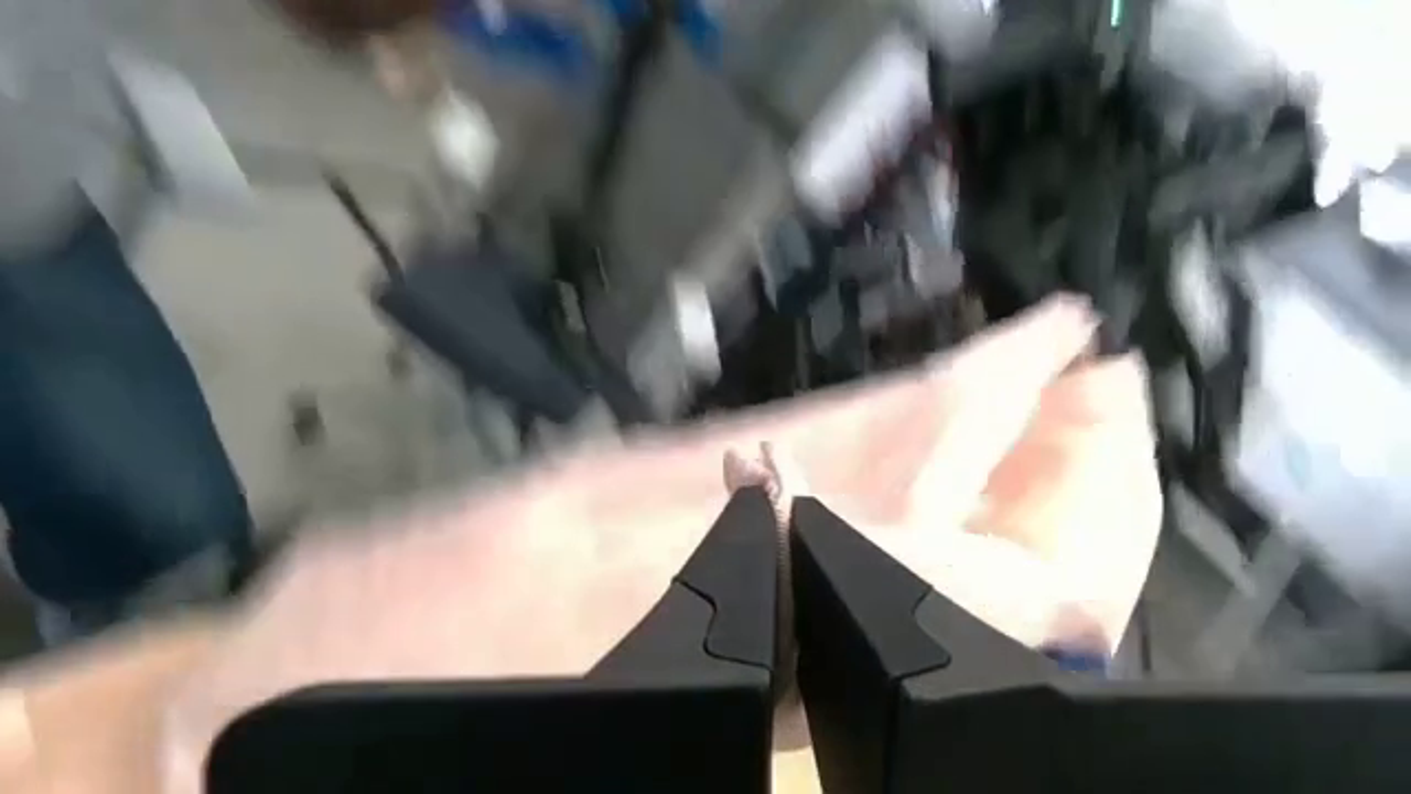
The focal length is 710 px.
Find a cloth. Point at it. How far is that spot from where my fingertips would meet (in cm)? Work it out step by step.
Where the fingertips would meet: pixel (776, 520), depth: about 10.9 cm
Cloth: pixel (120, 486), depth: about 72.1 cm
Ahead = object depth - fingertip depth = 72.1 - 10.9 = 61.2 cm
Right of the fingertips: about -61.2 cm
Down from the fingertips: about 7.0 cm
Total distance = sqrt(ahead^2 + right^2 + down^2) = sqrt(61.2^2 + (-61.2)^2 + 7.0^2) = 86.8 cm
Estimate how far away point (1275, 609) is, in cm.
344.4
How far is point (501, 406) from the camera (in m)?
1.386
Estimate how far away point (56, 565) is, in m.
0.742
